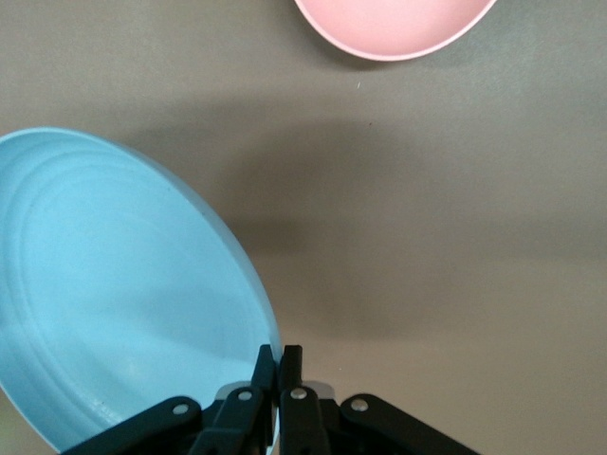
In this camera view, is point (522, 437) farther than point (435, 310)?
Yes

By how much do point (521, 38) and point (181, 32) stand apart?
0.251m

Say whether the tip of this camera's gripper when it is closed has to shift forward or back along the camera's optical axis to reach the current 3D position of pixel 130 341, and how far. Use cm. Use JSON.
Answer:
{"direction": "forward", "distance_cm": 4.4}

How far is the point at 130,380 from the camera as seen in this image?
0.708 feet

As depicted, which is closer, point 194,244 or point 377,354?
point 194,244

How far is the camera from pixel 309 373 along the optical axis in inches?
15.31

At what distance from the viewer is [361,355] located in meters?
0.371

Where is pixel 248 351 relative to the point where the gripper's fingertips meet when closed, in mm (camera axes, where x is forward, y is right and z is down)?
(14, -17, 0)

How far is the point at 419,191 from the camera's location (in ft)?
0.994

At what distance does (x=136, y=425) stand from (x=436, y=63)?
28.2 centimetres

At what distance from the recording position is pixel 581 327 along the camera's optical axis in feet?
1.071

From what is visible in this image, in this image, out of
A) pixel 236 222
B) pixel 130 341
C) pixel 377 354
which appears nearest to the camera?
pixel 130 341

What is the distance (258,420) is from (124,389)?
0.149 meters

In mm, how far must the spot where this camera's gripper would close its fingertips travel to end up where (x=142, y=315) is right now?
85

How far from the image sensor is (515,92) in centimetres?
26.8

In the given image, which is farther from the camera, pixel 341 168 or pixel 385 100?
pixel 341 168

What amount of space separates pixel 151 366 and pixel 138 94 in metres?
0.222

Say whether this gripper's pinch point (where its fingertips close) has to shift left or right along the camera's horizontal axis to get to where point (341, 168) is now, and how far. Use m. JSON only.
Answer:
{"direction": "right", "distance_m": 0.041}

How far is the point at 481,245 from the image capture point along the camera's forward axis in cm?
31.2

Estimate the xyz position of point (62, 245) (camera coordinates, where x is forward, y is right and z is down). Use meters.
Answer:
(0.193, -0.129, 0.009)

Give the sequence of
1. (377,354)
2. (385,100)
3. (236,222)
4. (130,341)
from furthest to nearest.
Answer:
(377,354)
(236,222)
(385,100)
(130,341)

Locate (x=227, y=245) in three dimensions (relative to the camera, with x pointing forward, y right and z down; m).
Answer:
(0.146, -0.031, 0.006)

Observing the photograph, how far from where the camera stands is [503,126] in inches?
10.90

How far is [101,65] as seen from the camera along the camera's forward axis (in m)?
0.302

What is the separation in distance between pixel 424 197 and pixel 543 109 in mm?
106

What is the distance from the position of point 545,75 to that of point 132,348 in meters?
0.330

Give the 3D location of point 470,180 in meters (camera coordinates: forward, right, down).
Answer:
(0.294, 0.133, -0.039)
